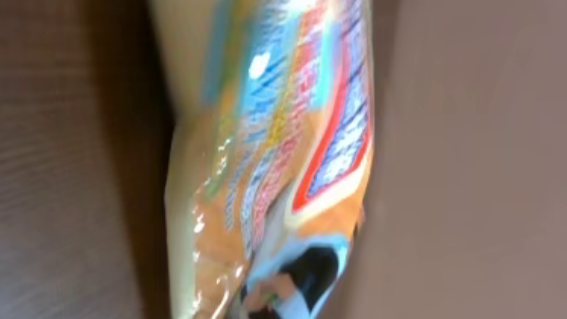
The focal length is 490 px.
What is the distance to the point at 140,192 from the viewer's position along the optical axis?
13.3cm

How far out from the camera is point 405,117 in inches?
14.49

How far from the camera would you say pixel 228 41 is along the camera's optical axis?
0.363 ft

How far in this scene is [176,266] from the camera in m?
0.134

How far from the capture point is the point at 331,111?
0.478ft

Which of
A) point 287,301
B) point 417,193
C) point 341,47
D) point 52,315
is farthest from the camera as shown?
point 417,193

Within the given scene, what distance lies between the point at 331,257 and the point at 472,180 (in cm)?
21.0

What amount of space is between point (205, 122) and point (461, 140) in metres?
0.273

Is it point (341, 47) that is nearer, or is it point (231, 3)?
point (231, 3)

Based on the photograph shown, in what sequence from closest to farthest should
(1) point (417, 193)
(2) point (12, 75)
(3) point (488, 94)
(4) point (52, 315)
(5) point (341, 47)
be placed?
(2) point (12, 75), (4) point (52, 315), (5) point (341, 47), (3) point (488, 94), (1) point (417, 193)

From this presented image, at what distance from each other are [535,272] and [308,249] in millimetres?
241

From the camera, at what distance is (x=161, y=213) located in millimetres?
143

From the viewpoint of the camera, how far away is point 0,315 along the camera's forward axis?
0.098 m

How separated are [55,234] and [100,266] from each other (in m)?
0.020

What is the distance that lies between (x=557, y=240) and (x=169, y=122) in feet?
0.966

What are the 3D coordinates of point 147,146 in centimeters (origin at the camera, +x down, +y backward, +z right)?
(-0.3, -13.2, -3.7)

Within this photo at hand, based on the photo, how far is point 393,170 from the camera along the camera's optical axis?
37.8cm

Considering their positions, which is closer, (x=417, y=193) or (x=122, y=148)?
(x=122, y=148)

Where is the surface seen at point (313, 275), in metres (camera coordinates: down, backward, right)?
(0.040, -0.170, 0.010)

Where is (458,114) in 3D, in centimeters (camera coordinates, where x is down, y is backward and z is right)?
(-3.0, -35.0, 11.9)

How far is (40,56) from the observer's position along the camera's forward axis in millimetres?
95
